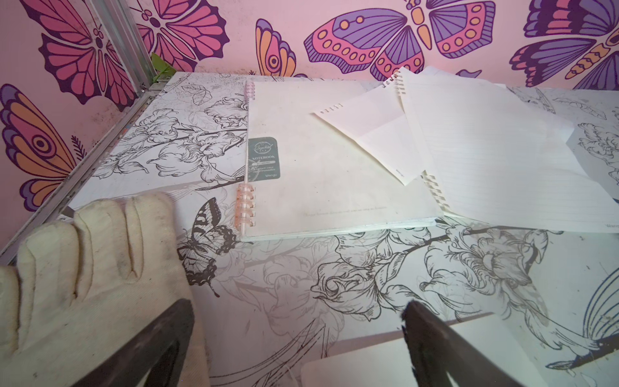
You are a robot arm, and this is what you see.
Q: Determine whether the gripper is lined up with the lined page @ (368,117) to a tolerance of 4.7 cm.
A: no
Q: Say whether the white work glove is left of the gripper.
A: yes
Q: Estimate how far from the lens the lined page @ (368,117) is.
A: 29.7 cm
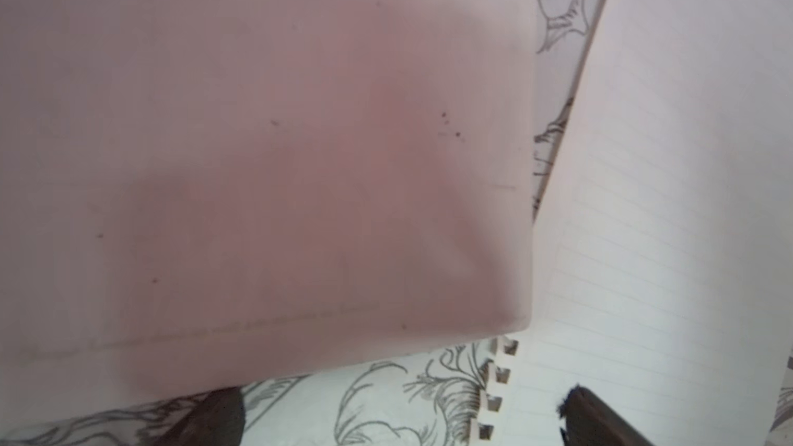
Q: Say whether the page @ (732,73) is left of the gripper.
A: no
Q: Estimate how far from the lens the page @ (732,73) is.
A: 14.8 cm
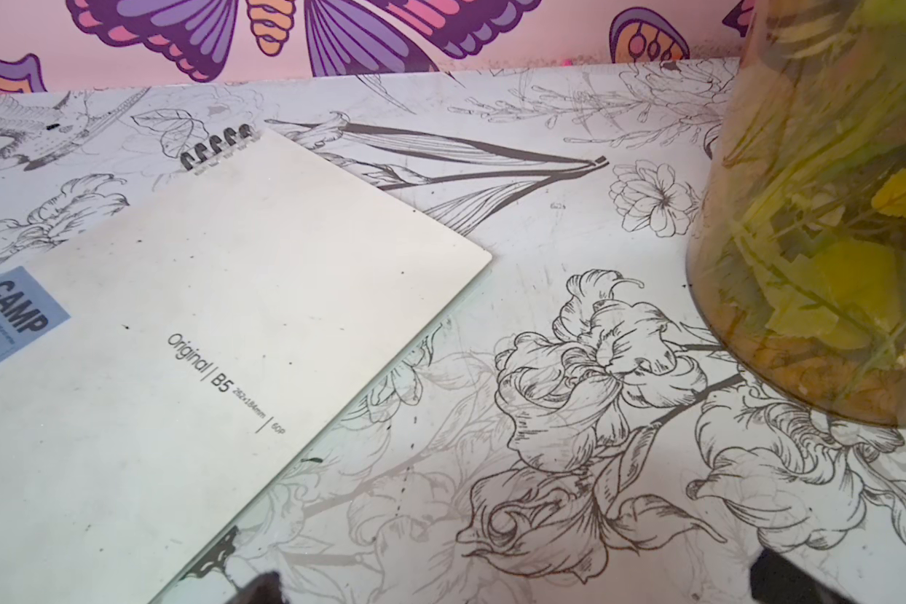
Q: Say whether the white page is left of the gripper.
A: yes
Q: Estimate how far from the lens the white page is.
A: 17.7 cm
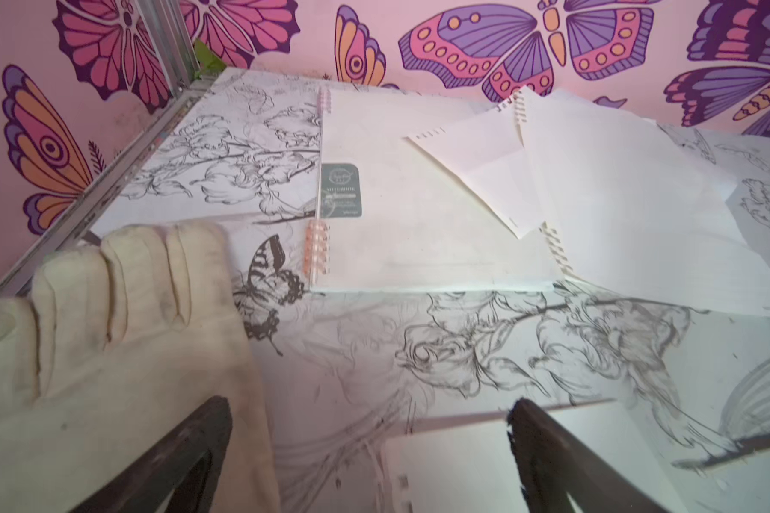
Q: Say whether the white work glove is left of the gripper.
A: yes
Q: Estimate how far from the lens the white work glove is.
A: 13.7 cm
